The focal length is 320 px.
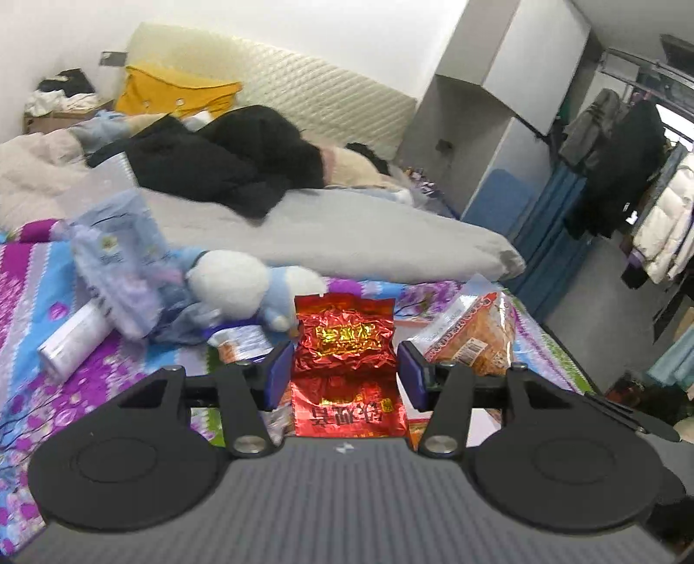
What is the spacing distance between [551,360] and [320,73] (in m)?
1.80

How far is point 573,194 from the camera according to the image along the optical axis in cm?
198.4

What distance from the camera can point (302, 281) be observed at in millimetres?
526

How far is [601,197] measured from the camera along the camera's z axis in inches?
45.30

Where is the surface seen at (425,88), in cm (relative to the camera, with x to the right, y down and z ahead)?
(54.1, -125.4, 190.5)

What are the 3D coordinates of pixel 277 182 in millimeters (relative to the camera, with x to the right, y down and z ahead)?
(-194, -255, 877)

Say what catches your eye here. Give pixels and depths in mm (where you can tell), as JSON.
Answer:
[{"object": "blue snack packet", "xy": [243, 341], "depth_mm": 441}, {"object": "flowered purple-and-blue bedspread", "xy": [39, 391]}, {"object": "red foil snack packet", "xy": [345, 343], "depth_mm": 147}, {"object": "white-and-blue plush toy", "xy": [243, 282], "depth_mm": 476}, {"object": "white tube", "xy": [74, 341], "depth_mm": 305}, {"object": "pale floral bag", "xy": [119, 265], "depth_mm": 390}]

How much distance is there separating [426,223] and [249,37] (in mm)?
1456

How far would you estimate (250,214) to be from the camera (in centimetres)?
73.9

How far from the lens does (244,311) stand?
0.48 m

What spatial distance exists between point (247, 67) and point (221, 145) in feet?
3.39

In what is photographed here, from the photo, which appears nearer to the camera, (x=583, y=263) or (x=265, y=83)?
(x=265, y=83)

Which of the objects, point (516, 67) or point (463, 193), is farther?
point (463, 193)

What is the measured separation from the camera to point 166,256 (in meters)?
0.46

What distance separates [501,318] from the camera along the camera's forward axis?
21.6cm

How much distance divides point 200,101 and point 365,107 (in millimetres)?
990

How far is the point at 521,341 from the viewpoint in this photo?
0.83 m

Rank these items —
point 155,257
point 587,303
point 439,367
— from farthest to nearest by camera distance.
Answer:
1. point 587,303
2. point 155,257
3. point 439,367
